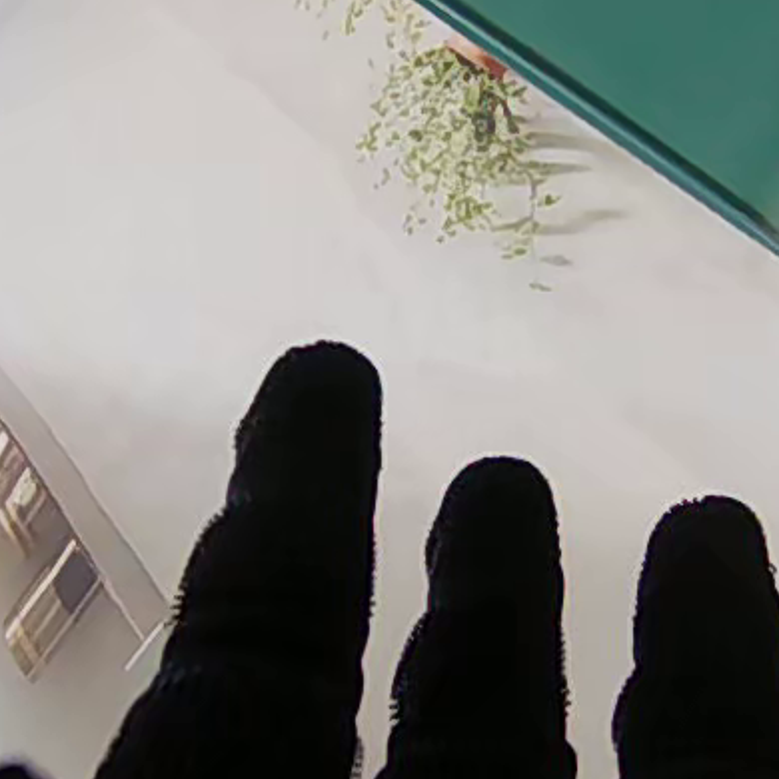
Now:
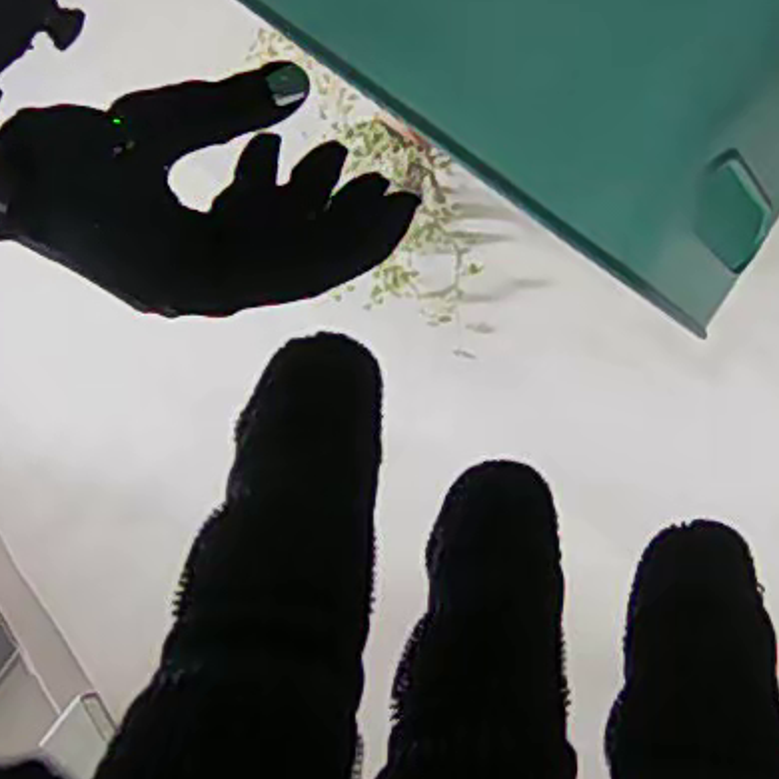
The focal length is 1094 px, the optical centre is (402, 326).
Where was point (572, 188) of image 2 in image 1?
[693, 126]
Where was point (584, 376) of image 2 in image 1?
[663, 309]
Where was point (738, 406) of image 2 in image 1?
out of view
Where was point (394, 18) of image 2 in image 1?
out of view
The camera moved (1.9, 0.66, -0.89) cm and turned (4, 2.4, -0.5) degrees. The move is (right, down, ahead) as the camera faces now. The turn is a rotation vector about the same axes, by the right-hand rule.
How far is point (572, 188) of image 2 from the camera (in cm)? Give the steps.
Same point in image 1: (693, 126)
Lens distortion: small
With the camera's turn undone = (693, 126) rotated by (-4, -2.4, 0.5) degrees = (643, 208)
Shift in x = 643 - 572 = 71 px
Pixels from centre = 643 - 402 = 241 px
Depth = (focal length * move right - pixels from centre * move ahead) / shift = (1094 * 1.9 - 241 * (-0.89)) / 71 = (2078.6 - (-214.49)) / 71 = 2293.09 / 71 = 32.3 cm
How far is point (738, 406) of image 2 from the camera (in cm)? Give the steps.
Same point in image 1: out of view, so can't triangulate
Depth by eye: about 64.5 cm
